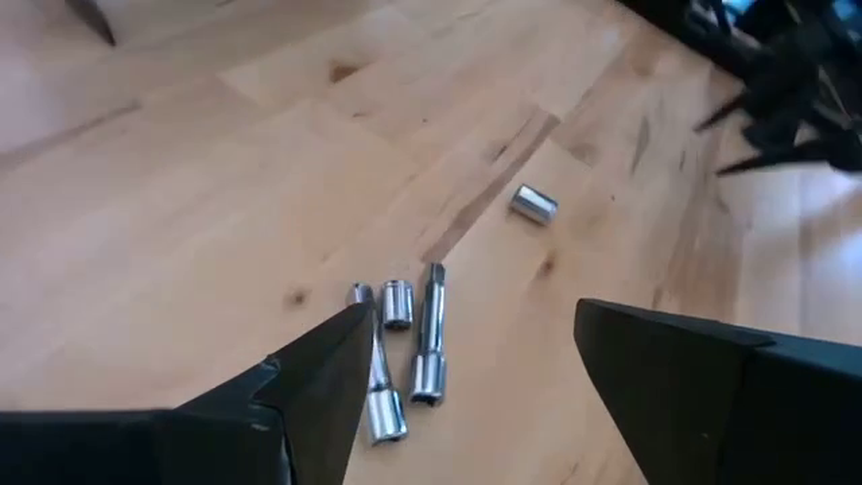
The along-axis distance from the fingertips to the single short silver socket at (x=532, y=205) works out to 6 inches.
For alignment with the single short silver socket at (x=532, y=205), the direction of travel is right.
